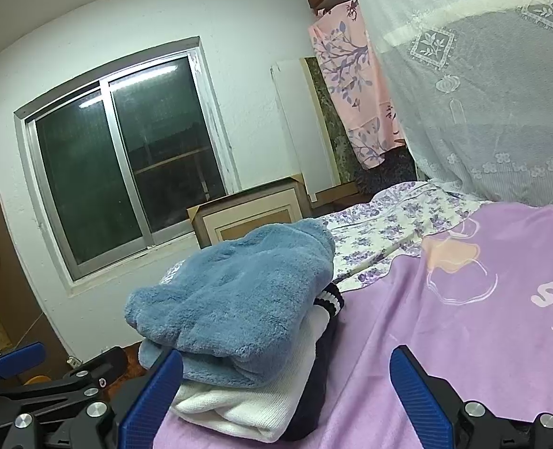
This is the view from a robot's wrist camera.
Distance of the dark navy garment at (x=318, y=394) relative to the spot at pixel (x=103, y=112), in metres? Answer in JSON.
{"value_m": 1.790}
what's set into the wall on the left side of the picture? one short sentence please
it's a sliding window with a metal frame.
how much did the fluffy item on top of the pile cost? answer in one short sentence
i can't tell its price from a photo.
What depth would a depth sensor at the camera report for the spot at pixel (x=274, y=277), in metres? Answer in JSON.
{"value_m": 0.263}
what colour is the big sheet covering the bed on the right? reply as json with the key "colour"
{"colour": "purple"}
